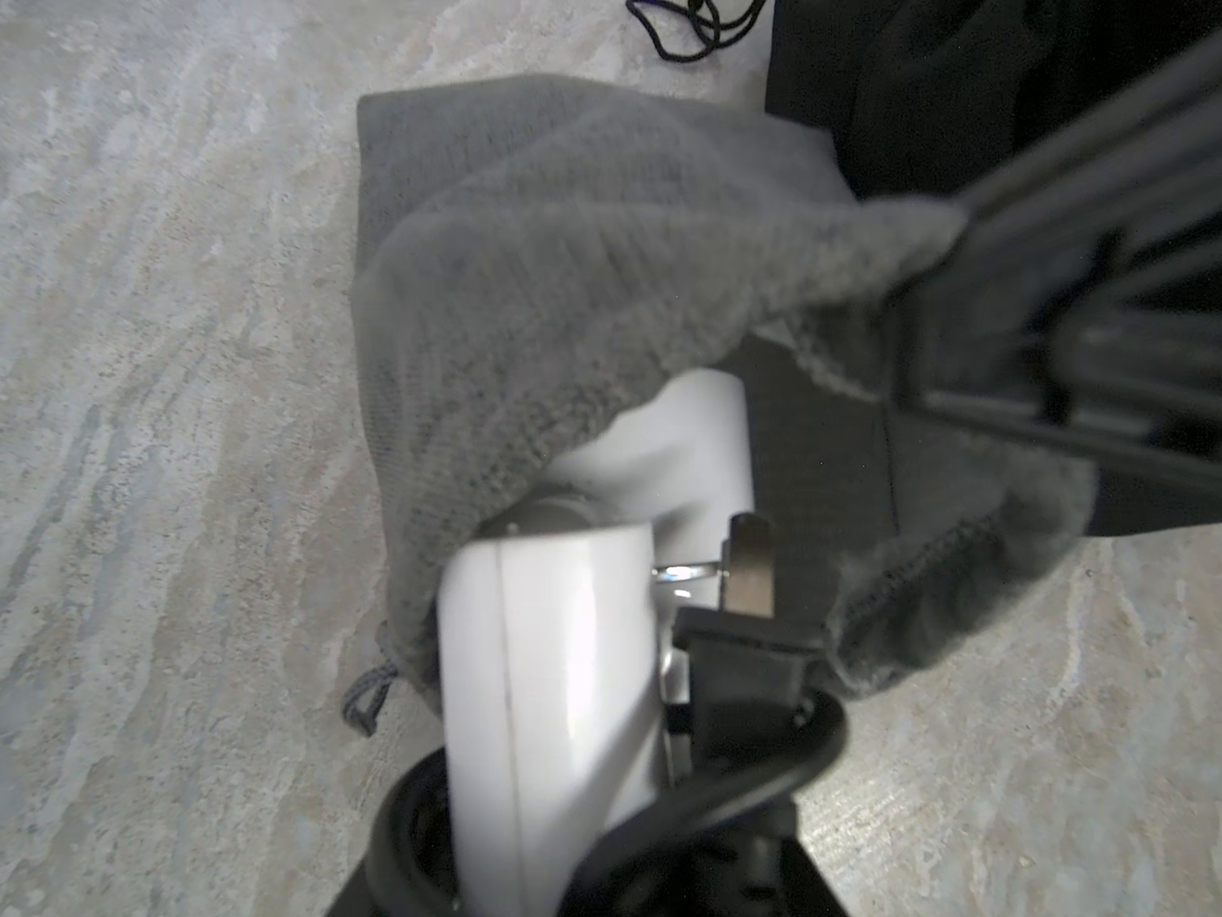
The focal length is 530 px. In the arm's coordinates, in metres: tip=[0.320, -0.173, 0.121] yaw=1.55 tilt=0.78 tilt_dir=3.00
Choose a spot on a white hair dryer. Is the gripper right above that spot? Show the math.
White hair dryer: pixel (551, 676)
Spot straight below the gripper: (583, 778)
Error right in the image ~ -0.008 m
Error up in the image ~ 0.018 m
Image right, in the arm's axes = (cos(yaw), sin(yaw)) = (cos(1.55), sin(1.55)) = (0.021, 1.000)
Image up, in the arm's axes = (-sin(yaw), cos(yaw)) = (-1.000, 0.021)
Move = error right * image right + error up * image up = -0.008 * (0.021, 1.000) + 0.018 * (-1.000, 0.021) = (-0.018, -0.008) m
Target = tip + move = (0.320, -0.173) + (-0.018, -0.008) = (0.302, -0.181) m
Distance to move = sqrt((-0.018)**2 + (-0.008)**2) = 0.01970 m
Lined up (within 0.02 m)? 0.01970 < 0.02, so yes
